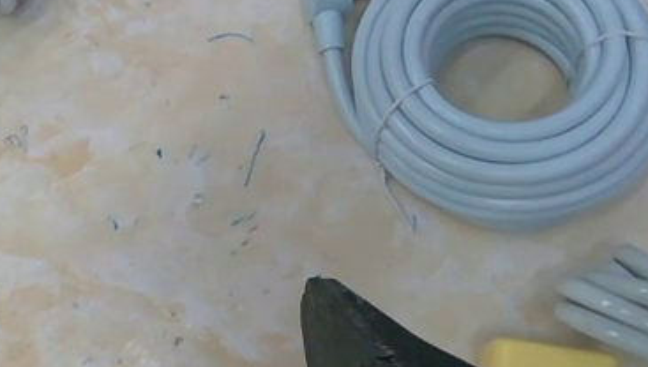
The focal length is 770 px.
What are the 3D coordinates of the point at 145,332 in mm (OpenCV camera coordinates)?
(-68, 57, 286)

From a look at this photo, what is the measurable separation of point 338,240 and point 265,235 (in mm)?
28

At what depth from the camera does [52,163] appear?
0.305 m

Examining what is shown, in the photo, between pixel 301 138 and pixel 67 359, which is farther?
pixel 301 138

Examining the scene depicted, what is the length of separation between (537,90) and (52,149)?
197 millimetres

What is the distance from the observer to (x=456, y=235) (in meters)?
0.302

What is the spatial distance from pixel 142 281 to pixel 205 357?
0.039 meters

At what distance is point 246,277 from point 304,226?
0.030m

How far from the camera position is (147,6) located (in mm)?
327

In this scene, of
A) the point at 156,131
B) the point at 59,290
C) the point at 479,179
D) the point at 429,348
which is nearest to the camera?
the point at 429,348

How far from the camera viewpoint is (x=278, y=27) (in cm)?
32.5

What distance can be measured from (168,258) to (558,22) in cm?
16.8

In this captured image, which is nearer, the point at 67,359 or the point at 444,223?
the point at 67,359

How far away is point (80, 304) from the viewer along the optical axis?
0.288 metres

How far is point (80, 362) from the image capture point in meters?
0.282

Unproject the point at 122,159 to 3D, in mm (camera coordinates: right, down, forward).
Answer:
(-83, -10, 306)

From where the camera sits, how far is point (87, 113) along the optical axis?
312 millimetres

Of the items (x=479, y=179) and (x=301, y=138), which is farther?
(x=301, y=138)

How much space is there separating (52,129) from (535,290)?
20.0 cm

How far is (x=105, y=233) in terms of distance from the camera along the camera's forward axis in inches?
11.69

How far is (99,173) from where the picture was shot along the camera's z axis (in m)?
0.304

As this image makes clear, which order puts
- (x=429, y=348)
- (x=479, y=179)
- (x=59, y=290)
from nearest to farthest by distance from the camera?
(x=429, y=348)
(x=479, y=179)
(x=59, y=290)

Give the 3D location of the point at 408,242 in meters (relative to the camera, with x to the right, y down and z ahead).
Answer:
(0.030, 0.022, 0.301)
